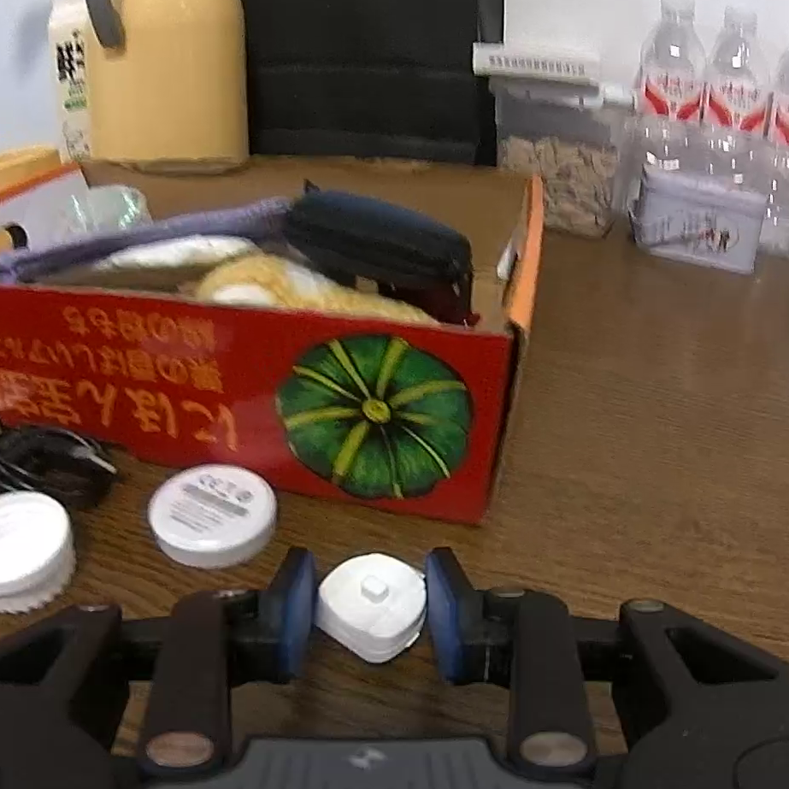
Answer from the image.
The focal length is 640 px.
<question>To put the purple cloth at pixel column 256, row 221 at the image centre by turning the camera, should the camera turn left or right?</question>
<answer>left</answer>
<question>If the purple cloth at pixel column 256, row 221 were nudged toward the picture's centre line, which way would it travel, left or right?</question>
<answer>right</answer>
